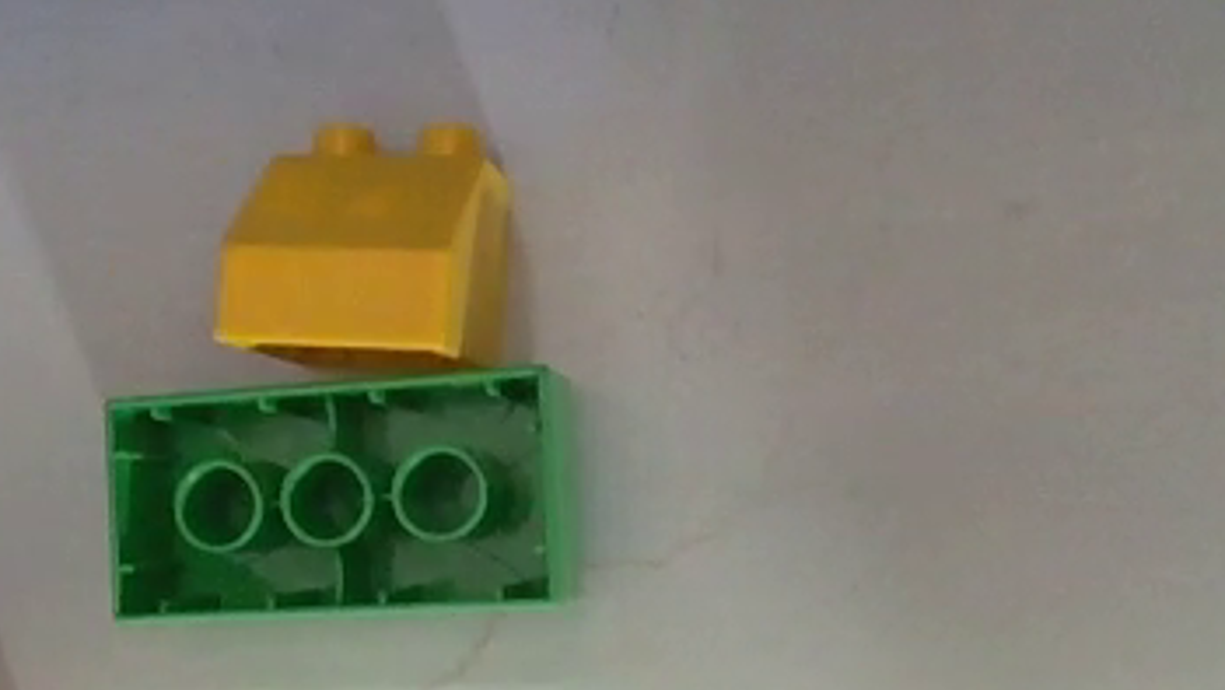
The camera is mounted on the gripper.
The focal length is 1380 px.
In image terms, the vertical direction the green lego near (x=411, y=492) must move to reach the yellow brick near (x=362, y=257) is up.
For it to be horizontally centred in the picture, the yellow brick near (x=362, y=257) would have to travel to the right.
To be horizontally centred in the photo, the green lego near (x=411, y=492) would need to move right.
